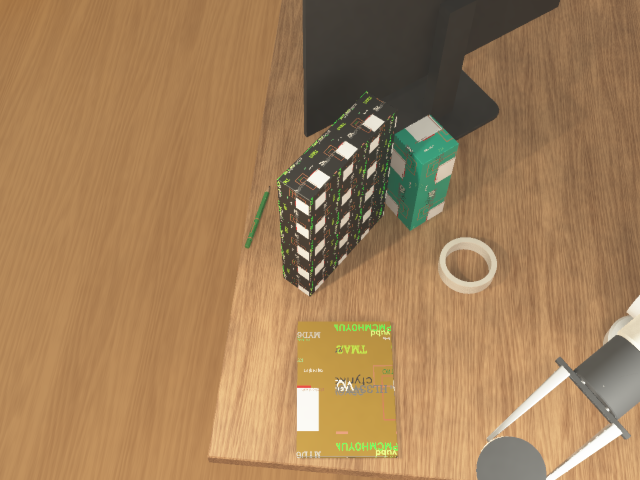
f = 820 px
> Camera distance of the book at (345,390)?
Approx. 1.24 m
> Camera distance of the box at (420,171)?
Approx. 1.26 m
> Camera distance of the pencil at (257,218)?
Approx. 1.40 m
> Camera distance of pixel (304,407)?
Approx. 1.23 m
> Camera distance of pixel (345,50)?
Approx. 1.24 m
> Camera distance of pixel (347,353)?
Approx. 1.27 m
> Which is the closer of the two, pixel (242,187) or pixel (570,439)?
Pixel (570,439)
